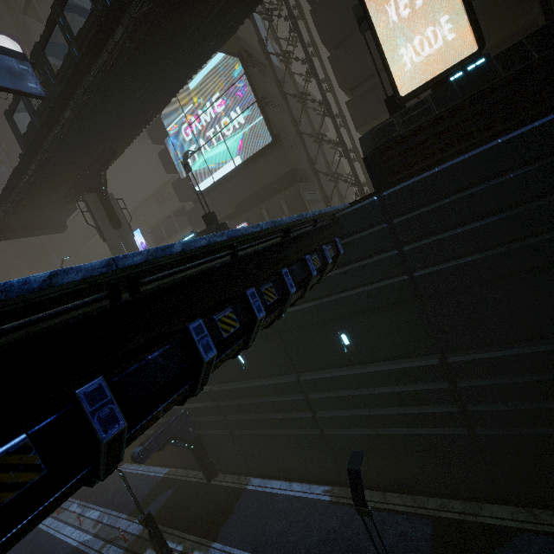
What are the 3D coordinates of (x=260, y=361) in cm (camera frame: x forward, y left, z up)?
(1362, 79, -415)

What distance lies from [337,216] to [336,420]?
8.83m

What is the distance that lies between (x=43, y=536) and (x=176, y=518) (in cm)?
1188

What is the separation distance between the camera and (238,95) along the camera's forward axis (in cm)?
2097

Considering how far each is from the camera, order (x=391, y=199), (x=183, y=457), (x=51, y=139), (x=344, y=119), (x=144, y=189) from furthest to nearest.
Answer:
(x=144, y=189) → (x=344, y=119) → (x=183, y=457) → (x=51, y=139) → (x=391, y=199)

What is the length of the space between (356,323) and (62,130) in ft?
66.4

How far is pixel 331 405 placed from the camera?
12.1 meters

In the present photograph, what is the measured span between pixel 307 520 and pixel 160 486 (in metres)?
12.1

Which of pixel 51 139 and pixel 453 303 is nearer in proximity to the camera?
pixel 453 303

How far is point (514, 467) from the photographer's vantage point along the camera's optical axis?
9.56 metres

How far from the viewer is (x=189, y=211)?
2680 cm

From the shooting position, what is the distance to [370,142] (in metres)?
9.29

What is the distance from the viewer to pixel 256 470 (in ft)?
53.3

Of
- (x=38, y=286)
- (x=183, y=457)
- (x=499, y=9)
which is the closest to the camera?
(x=38, y=286)

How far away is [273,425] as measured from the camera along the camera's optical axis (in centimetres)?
1420

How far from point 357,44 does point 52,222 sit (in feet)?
100

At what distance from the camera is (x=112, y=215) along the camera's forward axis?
21.5 m

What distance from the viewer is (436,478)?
11.0 meters

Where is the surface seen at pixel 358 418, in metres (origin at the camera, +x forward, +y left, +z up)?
(11.68, -3.45, -5.97)

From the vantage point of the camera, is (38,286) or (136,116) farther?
(136,116)

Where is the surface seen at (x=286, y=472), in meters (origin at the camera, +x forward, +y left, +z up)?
(15.05, -0.54, -10.60)

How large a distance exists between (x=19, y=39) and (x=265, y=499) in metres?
60.7
